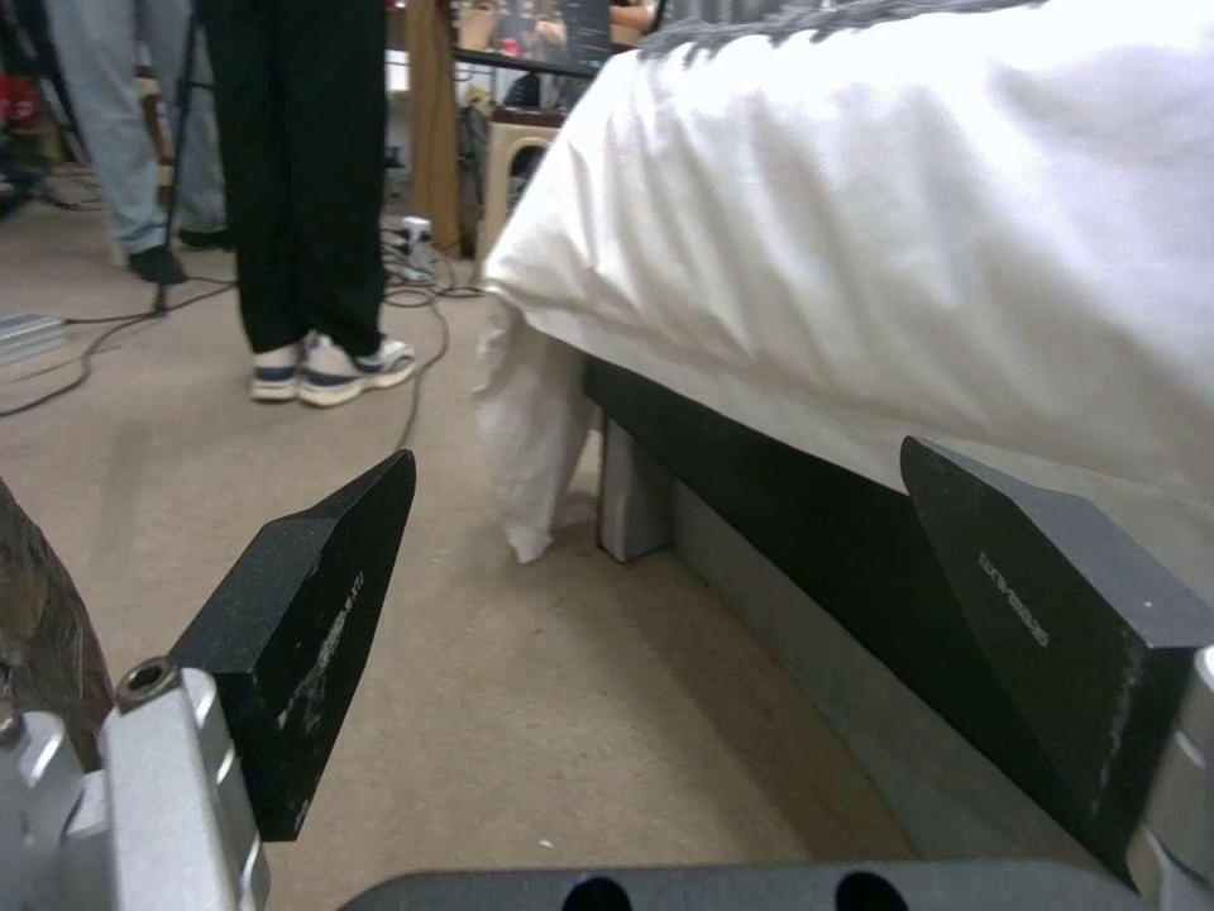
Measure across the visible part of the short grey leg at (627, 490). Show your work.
Real size ≈ 10.8 cm
Endpoints: (598, 490), (672, 490)
Apparent size = 672 - 598 = 74 px
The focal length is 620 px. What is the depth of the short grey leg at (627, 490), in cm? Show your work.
Depth = focal length · real size / apparent size = 620 · 10.8 / 74 = 90.5 cm
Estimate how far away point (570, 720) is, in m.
0.677
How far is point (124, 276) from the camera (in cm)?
174.1
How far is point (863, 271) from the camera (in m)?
0.377
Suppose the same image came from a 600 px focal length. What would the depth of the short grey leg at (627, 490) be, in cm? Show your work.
Depth = focal length · real size / apparent size = 600 · 10.8 / 74 = 87.6 cm
